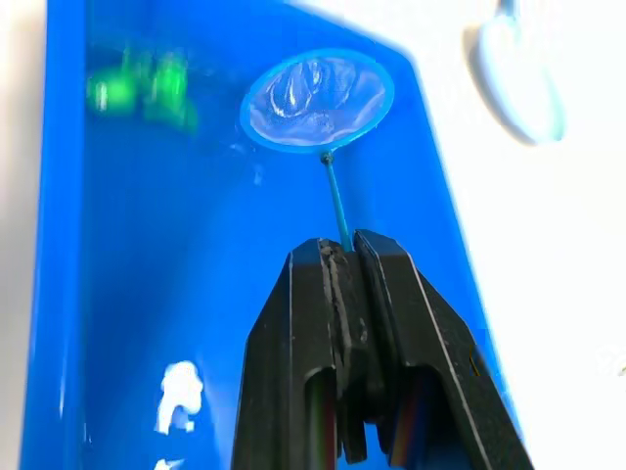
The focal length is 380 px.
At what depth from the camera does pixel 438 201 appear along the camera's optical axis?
227 millimetres

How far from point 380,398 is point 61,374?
0.082 meters

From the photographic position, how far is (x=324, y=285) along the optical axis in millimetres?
67

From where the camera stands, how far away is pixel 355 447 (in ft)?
0.214

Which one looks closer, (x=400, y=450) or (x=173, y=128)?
(x=400, y=450)

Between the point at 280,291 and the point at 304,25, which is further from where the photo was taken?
the point at 304,25

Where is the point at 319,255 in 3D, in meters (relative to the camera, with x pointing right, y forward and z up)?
(0.001, 0.076, -0.005)

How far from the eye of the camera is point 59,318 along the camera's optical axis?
9.9cm

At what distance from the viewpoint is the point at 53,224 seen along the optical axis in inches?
4.18

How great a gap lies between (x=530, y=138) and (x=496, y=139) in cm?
8.3

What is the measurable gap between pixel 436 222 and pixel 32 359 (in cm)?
19.8

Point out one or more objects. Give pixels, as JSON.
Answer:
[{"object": "net", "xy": [318, 101]}]

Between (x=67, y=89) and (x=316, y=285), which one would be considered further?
(x=67, y=89)

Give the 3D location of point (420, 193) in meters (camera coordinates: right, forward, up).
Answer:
(0.066, 0.236, 0.024)

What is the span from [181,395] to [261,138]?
4.91 inches

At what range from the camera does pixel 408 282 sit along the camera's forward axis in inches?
2.64

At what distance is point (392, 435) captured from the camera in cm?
6.2

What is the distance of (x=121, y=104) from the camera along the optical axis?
18.8 centimetres
